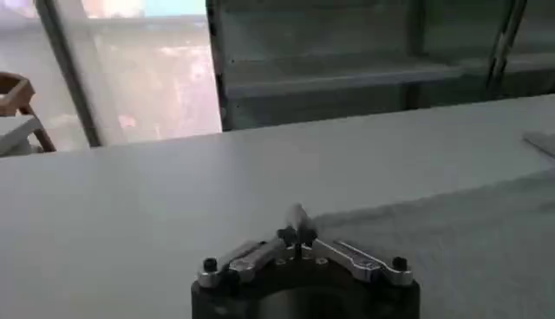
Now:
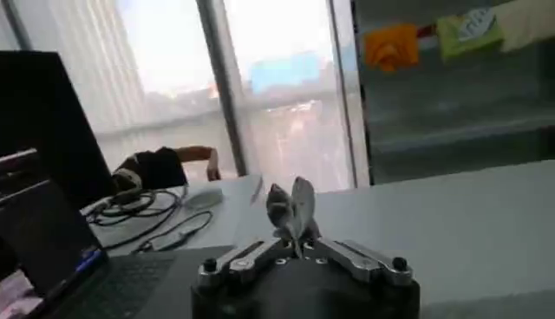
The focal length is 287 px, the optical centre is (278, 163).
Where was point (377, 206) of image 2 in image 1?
[160, 171]
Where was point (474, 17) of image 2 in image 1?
out of view
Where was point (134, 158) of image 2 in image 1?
out of view
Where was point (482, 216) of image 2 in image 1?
[296, 189]
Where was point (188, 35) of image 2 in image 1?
out of view
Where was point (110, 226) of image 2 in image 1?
out of view
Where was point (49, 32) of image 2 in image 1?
out of view
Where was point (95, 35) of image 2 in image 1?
out of view
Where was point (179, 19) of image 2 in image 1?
out of view
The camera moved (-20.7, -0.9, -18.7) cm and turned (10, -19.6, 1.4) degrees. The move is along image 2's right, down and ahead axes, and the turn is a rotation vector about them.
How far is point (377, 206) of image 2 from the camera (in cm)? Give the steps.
Match in image 1: (160, 171)
Lens distortion: small
With the camera's turn undone = (160, 171) rotated by (-10, 19.6, -1.4) degrees = (264, 221)
Parallax in x = 264 - 377 = -113 px
Pixels from centre = 264 - 278 = -14 px
Depth = (focal length * move right - pixels from centre * move ahead) / parallax = (287 * (-20.7) - (-14) * (-18.7)) / (-113) = (-5940.9 - 261.8) / (-113) = -6202.7 / (-113) = 54.9 cm
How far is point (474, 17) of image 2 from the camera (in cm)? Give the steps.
Match in image 1: out of view, so can't triangulate
Estimated depth ~ 99.6 cm
